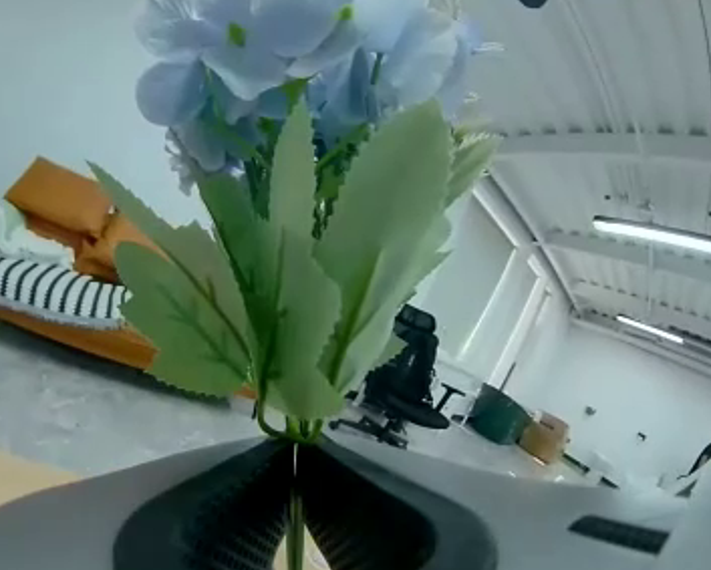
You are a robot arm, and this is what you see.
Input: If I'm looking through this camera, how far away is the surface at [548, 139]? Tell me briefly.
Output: About 2.34 m.
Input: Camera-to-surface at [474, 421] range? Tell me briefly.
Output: Estimated at 4.04 m.
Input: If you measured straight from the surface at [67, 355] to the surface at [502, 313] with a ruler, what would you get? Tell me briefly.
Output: About 4.69 m, straight-line.
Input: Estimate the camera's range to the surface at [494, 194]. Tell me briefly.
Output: 3.36 m or so.
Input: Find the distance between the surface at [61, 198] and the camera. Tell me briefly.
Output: Around 1.06 m.
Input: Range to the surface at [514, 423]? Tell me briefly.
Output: Maybe 3.81 m.
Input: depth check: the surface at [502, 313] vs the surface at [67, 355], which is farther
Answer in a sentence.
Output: The surface at [502, 313] is the more distant one.
